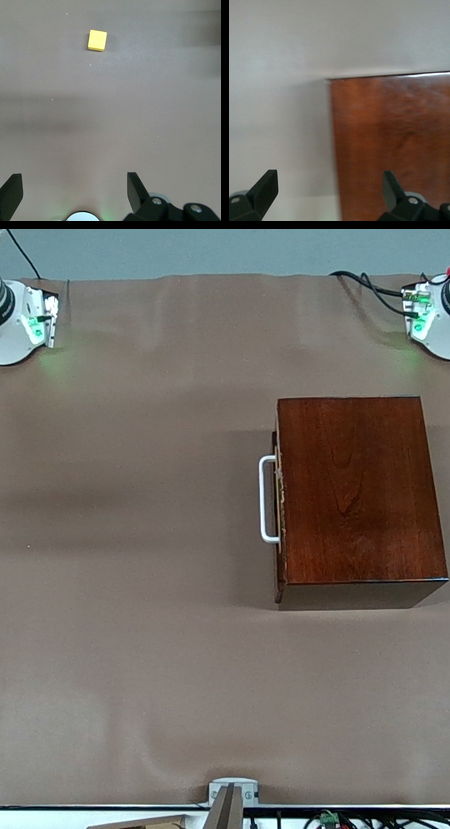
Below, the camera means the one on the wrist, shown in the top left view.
Before I do anything, I need to know how wide the block seen at (97, 40) is. Answer: 5.2 cm
How far into the scene is the block seen at (97, 40), counting from the camera? Answer: 52.5 cm
